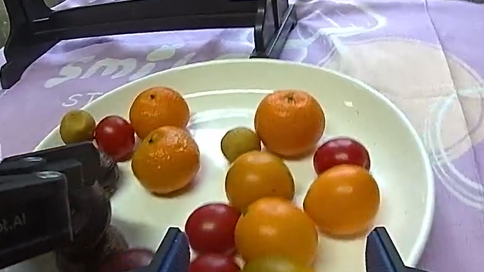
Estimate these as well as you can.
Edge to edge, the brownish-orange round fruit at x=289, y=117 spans 1.7 inches.
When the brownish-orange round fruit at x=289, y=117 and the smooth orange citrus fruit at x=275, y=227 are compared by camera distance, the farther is the brownish-orange round fruit.
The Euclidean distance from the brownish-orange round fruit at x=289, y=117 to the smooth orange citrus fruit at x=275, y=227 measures 3.5 inches.
